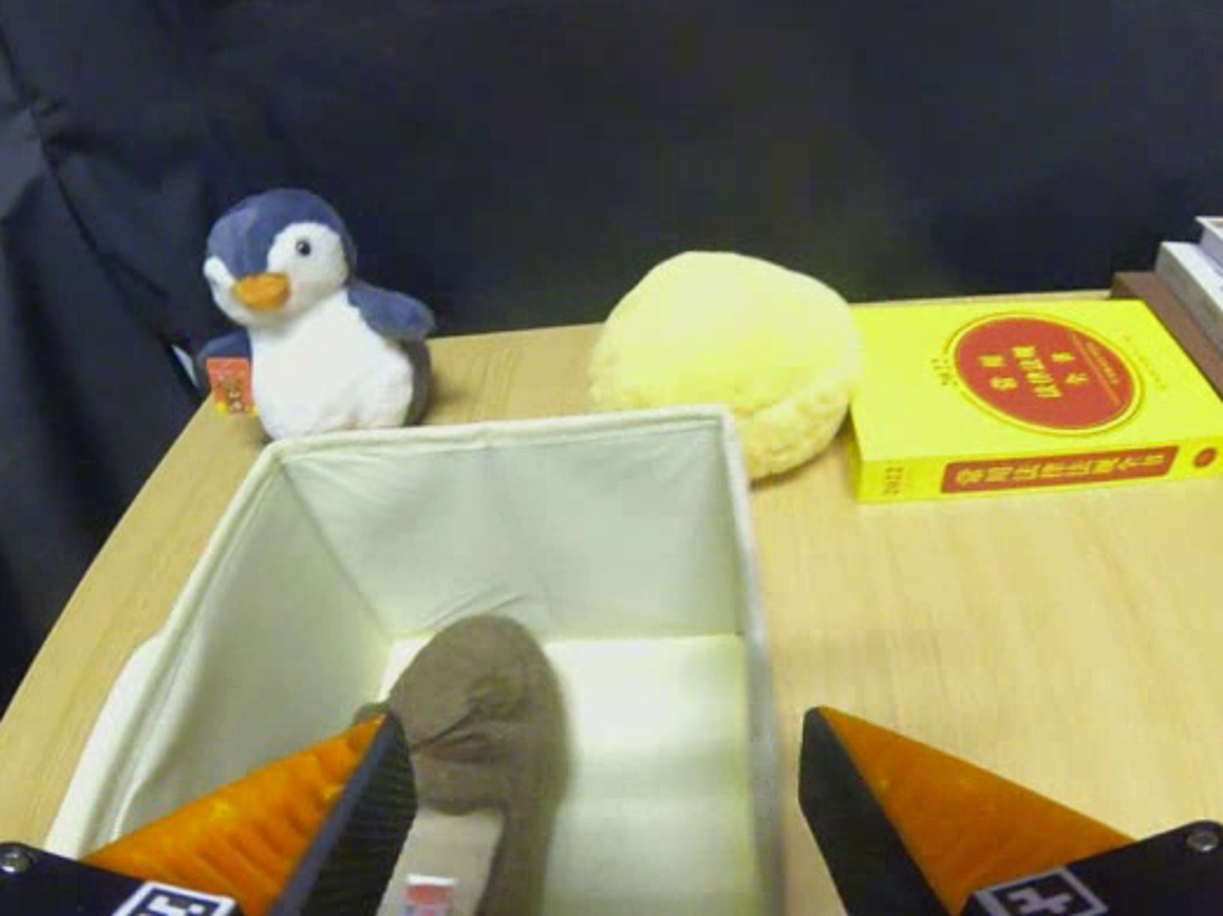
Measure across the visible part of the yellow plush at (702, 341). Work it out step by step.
Physical size ~ 15.2 cm
Edges: (617, 303), (848, 407)
Size in the image = sqrt((848 - 617)**2 + (407 - 303)**2) = 253 px
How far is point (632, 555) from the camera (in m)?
0.338
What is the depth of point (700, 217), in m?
0.655
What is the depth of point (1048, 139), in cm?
54.7
